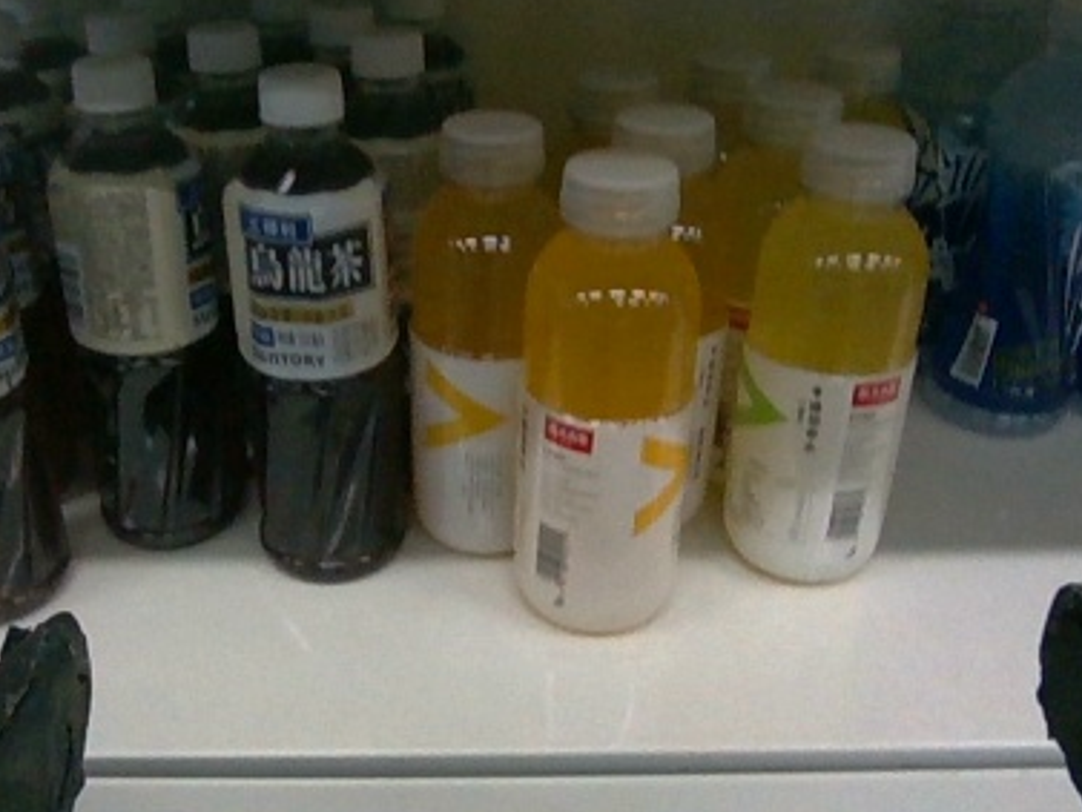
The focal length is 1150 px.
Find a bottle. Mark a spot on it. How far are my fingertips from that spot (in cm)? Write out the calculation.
Where the fingertips would meet: at (550, 640), depth ≈ 10.1 cm
Bottle: at (615, 296), depth ≈ 39.4 cm
Ahead = object depth − fingertip depth = 39.4 − 10.1 = 29.3 cm
Right of the fingertips ≈ 4.8 cm
Down from the fingertips ≈ -5.2 cm
Distance = √(ahead² + right² + down²) = √(29.3² + 4.8² + (-5.2)²) = 30.1 cm
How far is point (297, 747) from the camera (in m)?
0.41
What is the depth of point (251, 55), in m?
0.48
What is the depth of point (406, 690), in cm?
43.3
